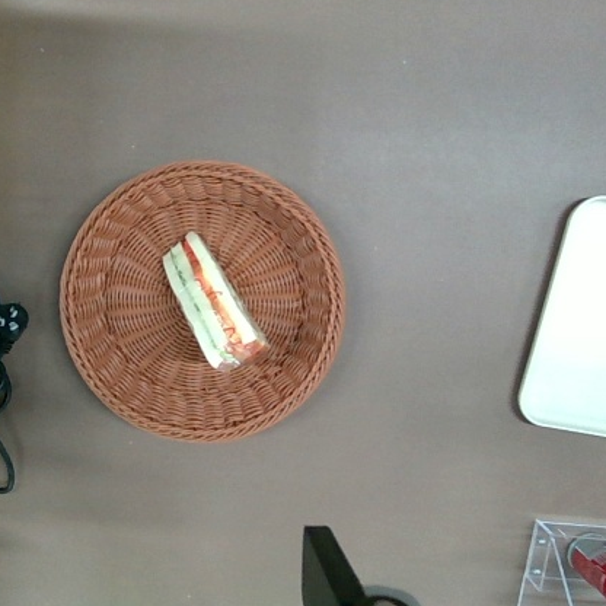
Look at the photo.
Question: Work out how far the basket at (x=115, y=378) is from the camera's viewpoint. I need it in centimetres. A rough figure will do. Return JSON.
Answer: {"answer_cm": 61}

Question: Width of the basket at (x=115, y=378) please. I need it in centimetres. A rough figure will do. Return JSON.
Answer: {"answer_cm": 29}

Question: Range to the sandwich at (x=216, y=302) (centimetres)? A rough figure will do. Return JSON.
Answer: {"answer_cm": 53}

